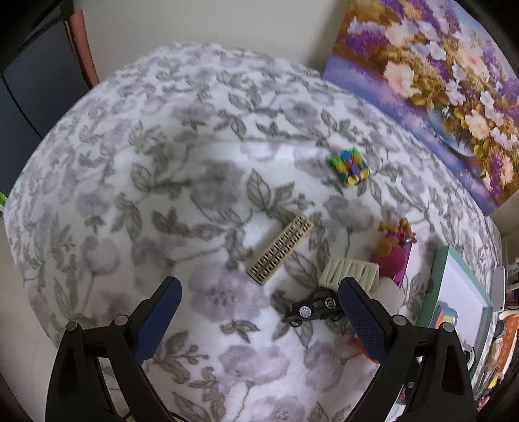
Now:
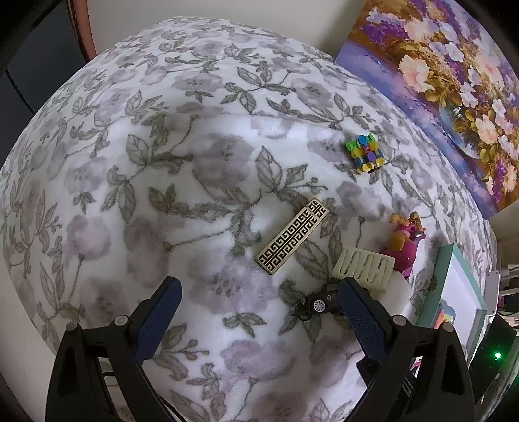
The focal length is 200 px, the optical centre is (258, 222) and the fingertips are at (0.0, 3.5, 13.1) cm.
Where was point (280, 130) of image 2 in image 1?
[268, 152]
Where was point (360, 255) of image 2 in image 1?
[345, 264]
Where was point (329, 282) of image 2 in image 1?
[317, 290]
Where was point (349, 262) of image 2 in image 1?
[334, 271]
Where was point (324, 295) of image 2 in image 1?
[311, 302]
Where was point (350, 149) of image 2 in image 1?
[335, 165]
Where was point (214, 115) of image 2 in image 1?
[207, 143]
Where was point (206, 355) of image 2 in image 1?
[206, 360]
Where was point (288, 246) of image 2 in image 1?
[275, 259]
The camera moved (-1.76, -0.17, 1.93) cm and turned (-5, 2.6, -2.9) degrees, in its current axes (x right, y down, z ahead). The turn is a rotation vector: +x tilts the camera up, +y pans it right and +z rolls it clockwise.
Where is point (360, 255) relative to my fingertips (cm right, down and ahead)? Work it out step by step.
In image 1: (345, 264)
Lens distortion: too large to triangulate
Depth ≈ 14.9 cm
Right of the camera ≈ 8.5 cm
Down from the camera ≈ 2.7 cm
Offset = (right, down, depth) − fingertips = (8.5, 2.7, 14.9) − (0.0, 3.5, 13.1) = (8.5, -0.8, 1.8) cm
Between the fingers? no
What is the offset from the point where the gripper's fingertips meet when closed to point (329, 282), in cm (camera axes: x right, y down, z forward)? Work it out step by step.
In image 1: (317, 290)
Lens distortion: small
Without the rotation = (317, 290) rotated by (5, -2.6, 2.9) degrees = (303, 273)
Shift in x = 303 − 329 = -26 px
Pixels from centre = 303 − 258 = 45 px
Depth = (focal length × move right − pixels from centre × move ahead) / shift = (200 × (-1.76) − 45 × 1.93) / (-26) = (-352 − 86.85) / (-26) = -438.85 / (-26) = 16.9 cm
Right of the camera ≈ 6.5 cm
Down from the camera ≈ 5.5 cm
Offset = (right, down, depth) − fingertips = (6.5, 5.5, 16.9) − (0.0, 3.5, 13.1) = (6.5, 2.0, 3.8) cm
Between the fingers? no
